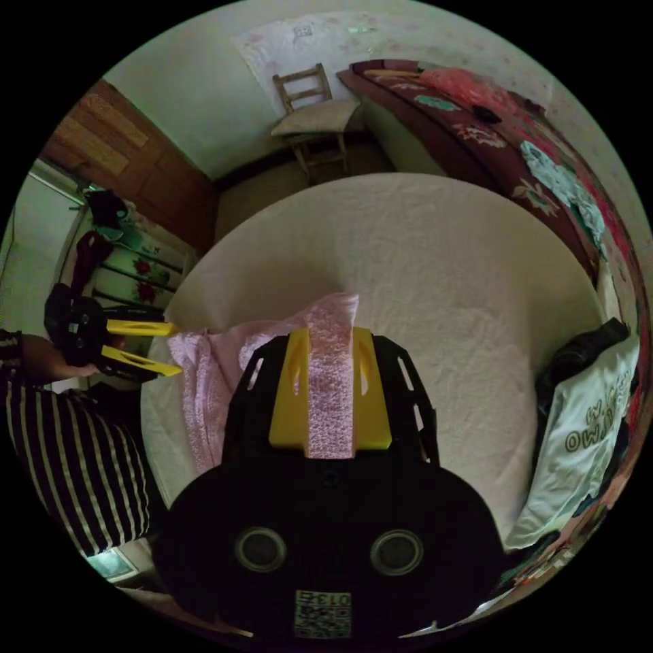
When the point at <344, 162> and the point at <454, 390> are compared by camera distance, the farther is the point at <344, 162>.
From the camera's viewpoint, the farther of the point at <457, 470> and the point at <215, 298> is the point at <215, 298>.
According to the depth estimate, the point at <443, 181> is 17.4 centimetres from the camera.
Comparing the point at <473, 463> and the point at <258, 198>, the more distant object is the point at <258, 198>.
